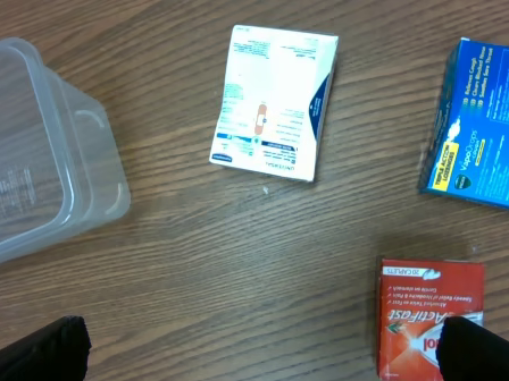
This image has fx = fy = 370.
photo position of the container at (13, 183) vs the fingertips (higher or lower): higher
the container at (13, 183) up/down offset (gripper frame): 5.8 centimetres down
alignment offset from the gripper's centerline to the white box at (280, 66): 1.5 centimetres to the right, 5.0 centimetres up
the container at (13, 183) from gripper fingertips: 35.1 centimetres
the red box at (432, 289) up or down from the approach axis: down
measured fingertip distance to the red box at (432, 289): 20.9 centimetres
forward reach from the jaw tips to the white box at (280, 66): 22.2 centimetres
